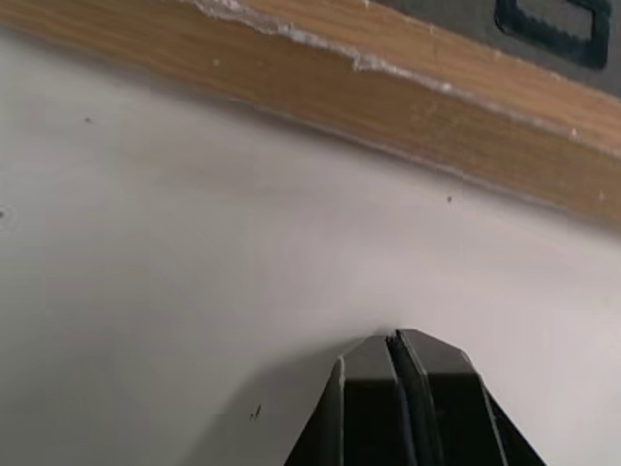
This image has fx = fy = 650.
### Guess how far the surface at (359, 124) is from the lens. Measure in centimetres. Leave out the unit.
9.8

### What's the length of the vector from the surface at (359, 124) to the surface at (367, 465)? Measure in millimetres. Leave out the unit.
53

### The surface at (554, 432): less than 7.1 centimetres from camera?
no

